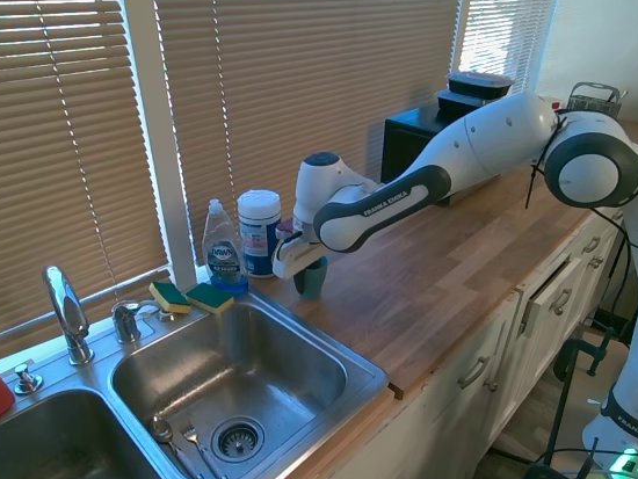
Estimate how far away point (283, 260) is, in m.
0.963
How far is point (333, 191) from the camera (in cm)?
91.1
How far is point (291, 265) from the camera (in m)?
0.983
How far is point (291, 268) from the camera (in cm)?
99.0
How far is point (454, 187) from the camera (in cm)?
75.4
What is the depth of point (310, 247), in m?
1.011
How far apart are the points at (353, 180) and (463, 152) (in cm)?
22.4
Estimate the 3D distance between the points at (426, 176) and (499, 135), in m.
0.120
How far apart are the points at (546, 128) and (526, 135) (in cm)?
2.9
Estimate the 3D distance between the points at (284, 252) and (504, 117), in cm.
47.1
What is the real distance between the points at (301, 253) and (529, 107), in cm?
50.5
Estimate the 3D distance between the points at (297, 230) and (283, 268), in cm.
8.5
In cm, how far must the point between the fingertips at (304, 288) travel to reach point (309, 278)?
2.5
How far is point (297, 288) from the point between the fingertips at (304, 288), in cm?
3.0
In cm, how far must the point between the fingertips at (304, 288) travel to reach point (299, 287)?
3.8
